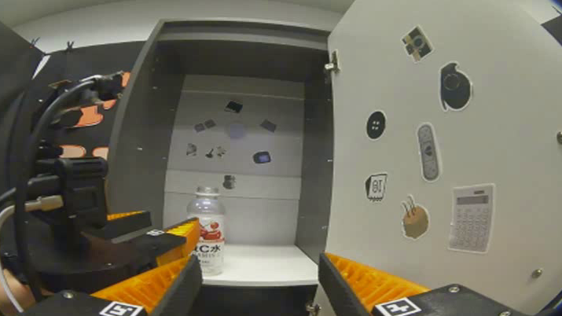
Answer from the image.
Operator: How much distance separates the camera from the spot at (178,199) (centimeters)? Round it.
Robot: 65 cm
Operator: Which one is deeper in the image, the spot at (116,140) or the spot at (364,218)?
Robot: the spot at (116,140)
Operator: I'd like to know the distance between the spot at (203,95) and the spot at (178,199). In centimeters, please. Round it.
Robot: 36 cm
